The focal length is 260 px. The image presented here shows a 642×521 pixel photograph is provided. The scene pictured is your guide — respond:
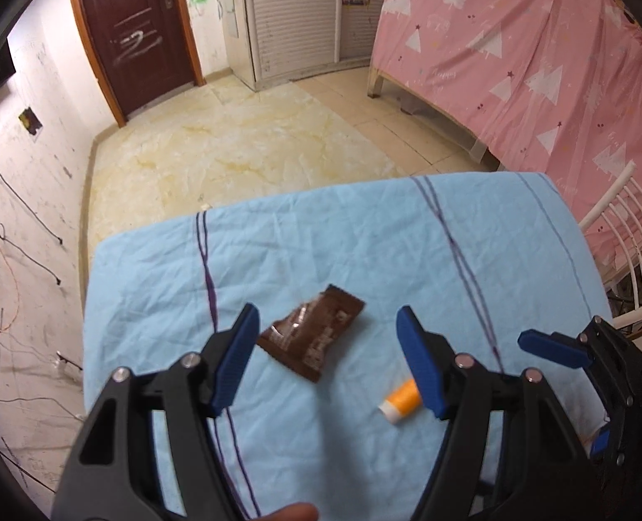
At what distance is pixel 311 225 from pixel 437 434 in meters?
0.18

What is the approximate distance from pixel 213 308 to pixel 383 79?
192.3cm

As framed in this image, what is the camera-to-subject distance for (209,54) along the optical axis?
60.55 inches

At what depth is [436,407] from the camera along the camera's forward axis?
0.215 feet

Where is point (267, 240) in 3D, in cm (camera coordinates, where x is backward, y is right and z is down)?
(-19.5, -4.1, -1.5)

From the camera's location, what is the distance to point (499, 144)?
0.97 meters

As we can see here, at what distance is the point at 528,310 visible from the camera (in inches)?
6.72

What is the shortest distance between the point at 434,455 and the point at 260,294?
6.73 inches

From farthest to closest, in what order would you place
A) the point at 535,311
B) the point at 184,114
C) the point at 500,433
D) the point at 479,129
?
1. the point at 184,114
2. the point at 479,129
3. the point at 535,311
4. the point at 500,433

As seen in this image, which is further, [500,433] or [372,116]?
[372,116]

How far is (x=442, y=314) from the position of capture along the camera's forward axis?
17.2 cm

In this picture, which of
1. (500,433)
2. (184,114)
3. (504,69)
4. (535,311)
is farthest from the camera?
(184,114)

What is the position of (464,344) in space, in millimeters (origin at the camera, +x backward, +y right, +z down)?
(-161, 106, 64)

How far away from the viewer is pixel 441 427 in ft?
0.44

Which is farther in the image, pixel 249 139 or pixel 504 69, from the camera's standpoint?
pixel 249 139

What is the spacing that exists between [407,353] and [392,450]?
0.296ft

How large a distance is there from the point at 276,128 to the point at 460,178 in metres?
1.43

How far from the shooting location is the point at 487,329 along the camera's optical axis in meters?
0.17

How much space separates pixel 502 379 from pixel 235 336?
0.10 m

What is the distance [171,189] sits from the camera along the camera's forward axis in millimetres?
1195

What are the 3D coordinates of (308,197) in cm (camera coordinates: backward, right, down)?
(-21.2, -1.0, -5.3)

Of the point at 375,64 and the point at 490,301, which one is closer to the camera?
the point at 490,301

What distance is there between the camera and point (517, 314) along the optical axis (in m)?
0.17
